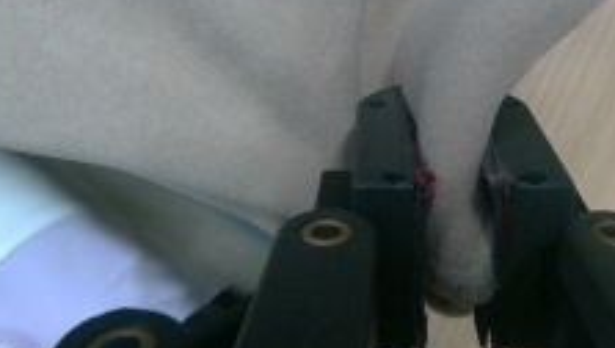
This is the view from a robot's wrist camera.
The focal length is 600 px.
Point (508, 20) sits 3.7 inches from the camera.
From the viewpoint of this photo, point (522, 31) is 3.7 inches away.
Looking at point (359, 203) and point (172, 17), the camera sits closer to point (359, 203).
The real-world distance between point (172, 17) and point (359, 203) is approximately 2.8 inches.
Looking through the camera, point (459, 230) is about 3.5 inches away.
